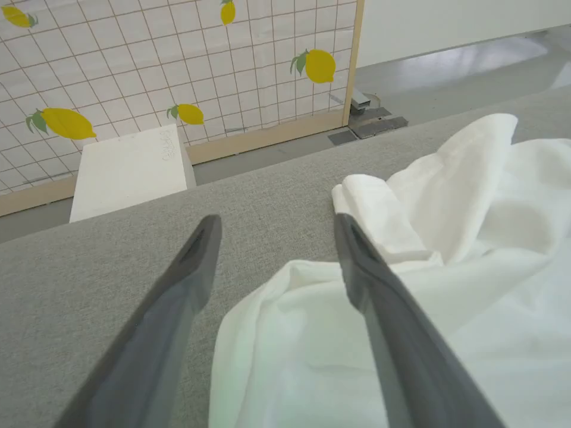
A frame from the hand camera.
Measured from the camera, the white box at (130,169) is 58.6 cm away.
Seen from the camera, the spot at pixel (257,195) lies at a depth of 23.4 cm.
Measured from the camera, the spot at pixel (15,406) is 13.7 cm away.
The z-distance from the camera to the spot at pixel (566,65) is 112.9 cm.
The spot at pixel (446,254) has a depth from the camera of 17.1 cm.
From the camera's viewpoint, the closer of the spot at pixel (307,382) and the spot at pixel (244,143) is the spot at pixel (307,382).
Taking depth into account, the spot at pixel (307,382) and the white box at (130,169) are 58.5 cm apart.
